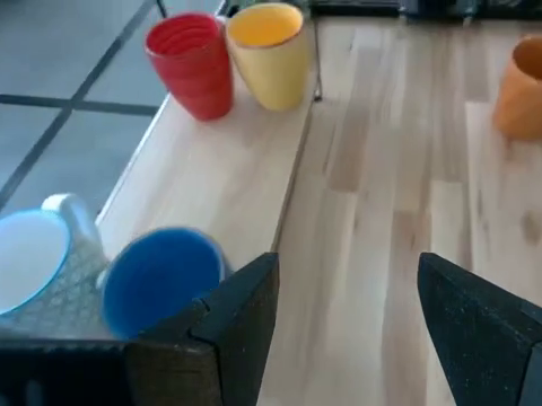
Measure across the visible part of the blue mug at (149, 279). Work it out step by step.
Actual size: about 8.2 cm
Endpoints: (102, 307), (214, 242)
Apparent size = sqrt((214 - 102)^2 + (307 - 242)^2) = 129 px
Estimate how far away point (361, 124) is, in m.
0.507
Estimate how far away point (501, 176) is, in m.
0.443
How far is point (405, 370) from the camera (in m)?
0.337
